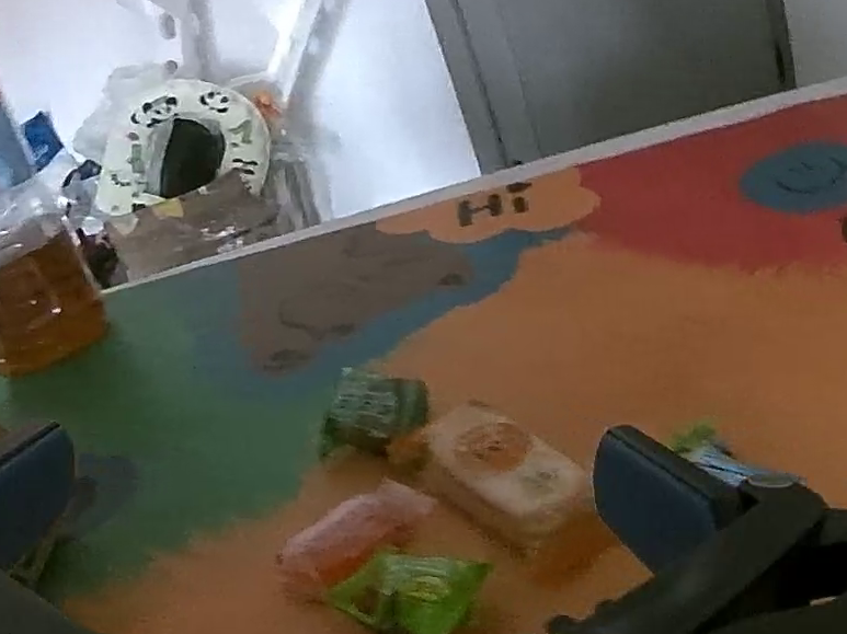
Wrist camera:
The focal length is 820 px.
Q1. From the camera's perspective, is 'to the left of the green packet located at (373, 405)' a wrong description of where the orange-printed pack located at (510, 471) is?
A1. yes

Q2. After rotating the image 360 degrees, does the orange-printed pack located at (510, 471) appear to the left of the green packet located at (373, 405)?
A2. no

